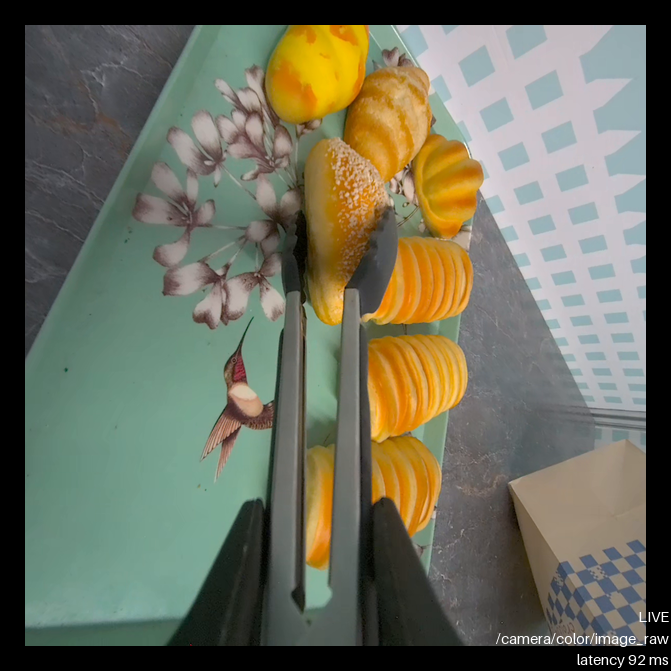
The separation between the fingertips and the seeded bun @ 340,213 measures 134 mm.
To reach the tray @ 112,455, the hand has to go left.
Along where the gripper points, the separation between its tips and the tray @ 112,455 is 56 mm.
